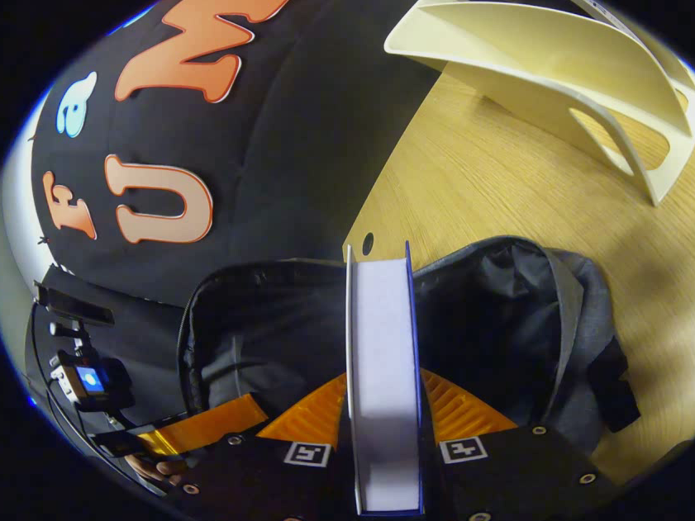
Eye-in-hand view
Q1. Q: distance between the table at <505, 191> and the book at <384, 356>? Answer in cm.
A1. Around 23 centimeters.

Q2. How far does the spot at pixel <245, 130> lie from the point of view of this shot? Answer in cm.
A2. Looks like 43 centimeters.

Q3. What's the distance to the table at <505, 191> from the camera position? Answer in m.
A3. About 0.23 meters.

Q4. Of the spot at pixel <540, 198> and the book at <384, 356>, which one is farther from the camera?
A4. The spot at pixel <540, 198>, I'd say.

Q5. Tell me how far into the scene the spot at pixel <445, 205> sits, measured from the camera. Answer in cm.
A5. Close to 33 centimeters.

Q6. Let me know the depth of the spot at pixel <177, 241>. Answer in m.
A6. The depth is 0.60 meters.

